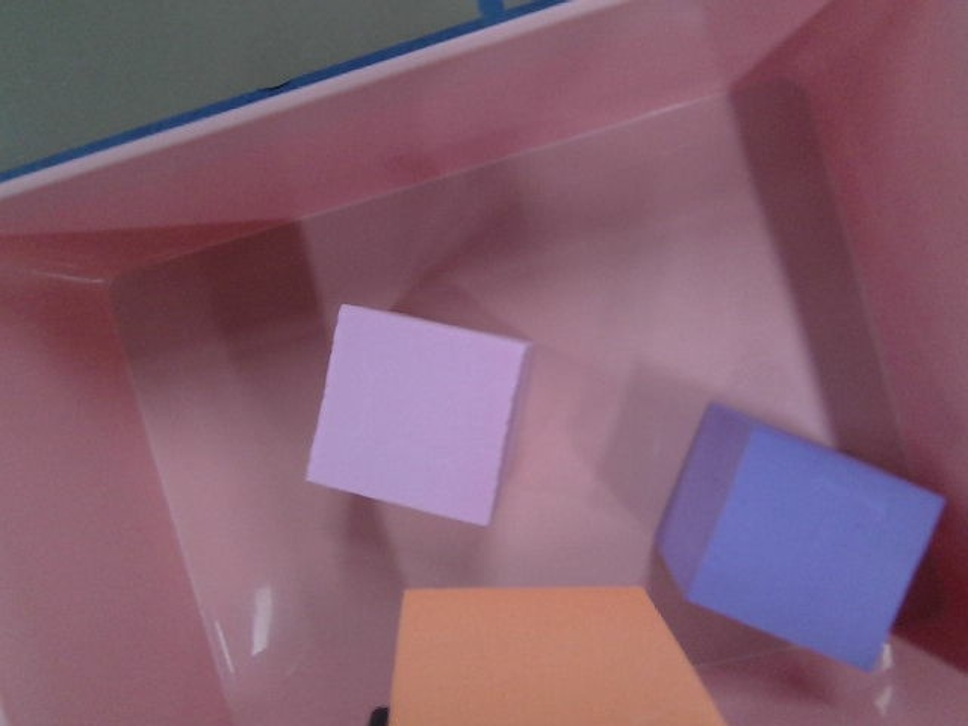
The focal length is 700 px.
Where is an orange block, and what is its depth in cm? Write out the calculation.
Location: (555, 657)
Edge pixels: (397, 656), (684, 656)
Size in the image = 684 - 397 = 287 px
Physical size: about 5.5 cm
Distance from the camera = focal length * physical size / size in the image = 700 * 5.5 / 287 = 13.4 cm
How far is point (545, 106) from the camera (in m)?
0.224
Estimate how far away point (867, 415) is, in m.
0.253
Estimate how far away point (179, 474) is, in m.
0.288
